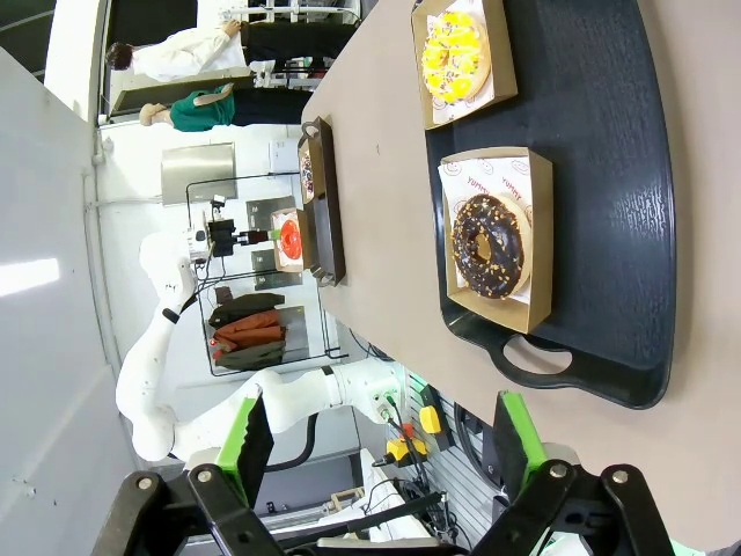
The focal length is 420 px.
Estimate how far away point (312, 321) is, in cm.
460.7
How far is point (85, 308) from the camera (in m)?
3.219
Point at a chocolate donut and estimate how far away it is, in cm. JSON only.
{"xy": [492, 240], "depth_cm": 34.5}
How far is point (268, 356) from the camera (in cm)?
435.7
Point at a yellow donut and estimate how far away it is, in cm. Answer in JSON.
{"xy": [456, 64], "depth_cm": 33.8}
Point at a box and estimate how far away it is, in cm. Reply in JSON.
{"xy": [518, 315], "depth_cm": 33.1}
